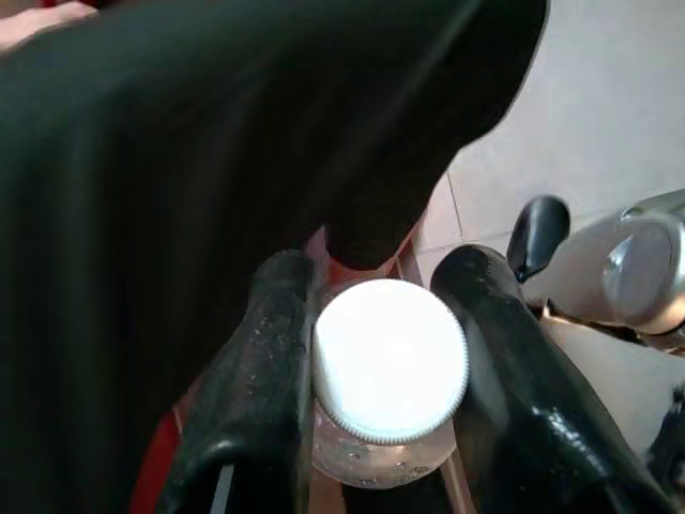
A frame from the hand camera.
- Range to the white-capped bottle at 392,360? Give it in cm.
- 7.2 cm
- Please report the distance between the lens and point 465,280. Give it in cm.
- 8.5 cm
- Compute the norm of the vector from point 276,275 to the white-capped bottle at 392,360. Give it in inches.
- 1.1 in
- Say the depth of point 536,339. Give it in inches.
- 2.6 in
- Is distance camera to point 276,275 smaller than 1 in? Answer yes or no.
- no
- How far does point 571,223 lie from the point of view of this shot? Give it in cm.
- 64.2 cm
